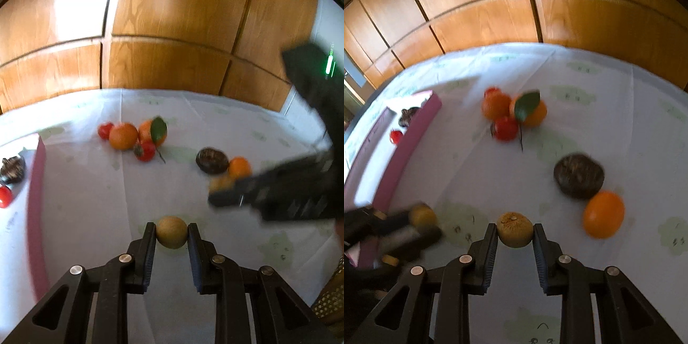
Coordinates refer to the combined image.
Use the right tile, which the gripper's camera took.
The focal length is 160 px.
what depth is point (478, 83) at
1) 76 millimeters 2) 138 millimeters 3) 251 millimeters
3) 251 millimeters
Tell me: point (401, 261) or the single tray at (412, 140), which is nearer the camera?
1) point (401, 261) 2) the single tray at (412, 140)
1) point (401, 261)
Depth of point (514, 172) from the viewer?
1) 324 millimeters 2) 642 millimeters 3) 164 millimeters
3) 164 millimeters
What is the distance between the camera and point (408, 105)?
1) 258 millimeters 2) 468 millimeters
1) 258 millimeters
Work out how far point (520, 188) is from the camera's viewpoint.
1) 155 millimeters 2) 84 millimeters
1) 155 millimeters
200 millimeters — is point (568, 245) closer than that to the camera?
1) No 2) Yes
2) Yes
